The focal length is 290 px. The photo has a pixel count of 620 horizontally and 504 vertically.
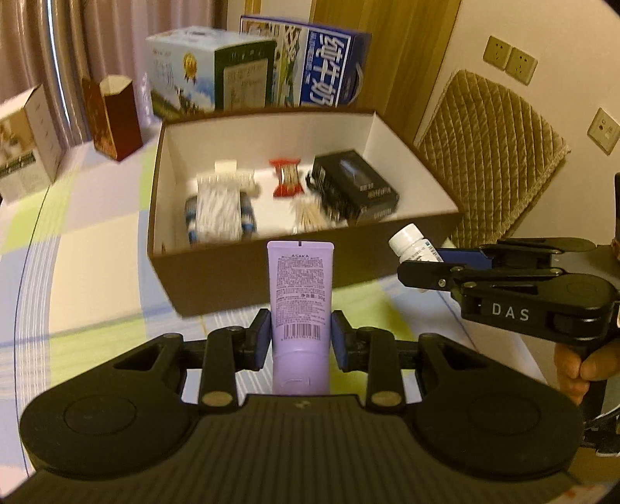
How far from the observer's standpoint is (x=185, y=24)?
37.41 inches

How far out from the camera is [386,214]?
43.2 cm

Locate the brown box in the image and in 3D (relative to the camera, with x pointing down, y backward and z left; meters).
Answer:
(217,279), at (0.031, -0.258, 0.079)

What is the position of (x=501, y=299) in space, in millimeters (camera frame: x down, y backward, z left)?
(26, -115, -97)

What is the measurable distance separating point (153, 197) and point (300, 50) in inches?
16.73

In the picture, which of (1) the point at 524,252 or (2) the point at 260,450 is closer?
(2) the point at 260,450

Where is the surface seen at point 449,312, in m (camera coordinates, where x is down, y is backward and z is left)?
(0.088, -0.344, -0.196)

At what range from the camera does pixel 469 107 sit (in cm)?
67.0

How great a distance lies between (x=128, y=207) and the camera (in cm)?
38.9

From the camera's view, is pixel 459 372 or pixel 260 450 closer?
pixel 260 450

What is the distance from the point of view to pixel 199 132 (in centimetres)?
37.8

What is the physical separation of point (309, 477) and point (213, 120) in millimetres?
420

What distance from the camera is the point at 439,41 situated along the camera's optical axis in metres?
0.67

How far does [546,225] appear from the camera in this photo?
23.79 inches

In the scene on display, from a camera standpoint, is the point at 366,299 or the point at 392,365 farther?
the point at 366,299

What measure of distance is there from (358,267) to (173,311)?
220 mm

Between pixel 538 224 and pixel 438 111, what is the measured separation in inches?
18.24

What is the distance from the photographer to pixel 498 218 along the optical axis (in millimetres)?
675
